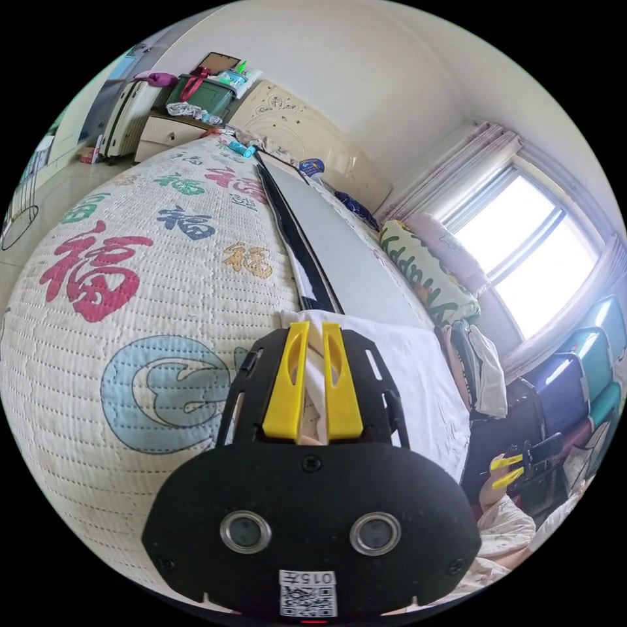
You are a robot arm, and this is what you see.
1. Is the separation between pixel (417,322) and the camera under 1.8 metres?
yes
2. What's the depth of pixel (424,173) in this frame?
about 2.982 metres
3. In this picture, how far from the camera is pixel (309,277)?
about 0.568 metres
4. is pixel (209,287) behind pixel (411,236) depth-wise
no
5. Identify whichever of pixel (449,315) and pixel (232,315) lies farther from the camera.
pixel (449,315)
